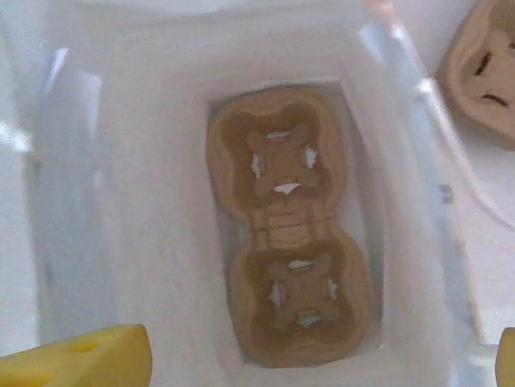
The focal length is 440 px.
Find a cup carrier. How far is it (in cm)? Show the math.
Position in the image: (287, 223)
Opposite edges: (262, 90), (312, 365)
Apparent size = √((312 - 262)² + (365 - 90)²) = 280 px
True size ≈ 21.3 cm
Depth = focal length · true size / apparent size = 440 · 21.3 / 280 = 33.5 cm
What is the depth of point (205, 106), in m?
0.344
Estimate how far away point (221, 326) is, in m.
0.313
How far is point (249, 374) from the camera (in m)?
0.311
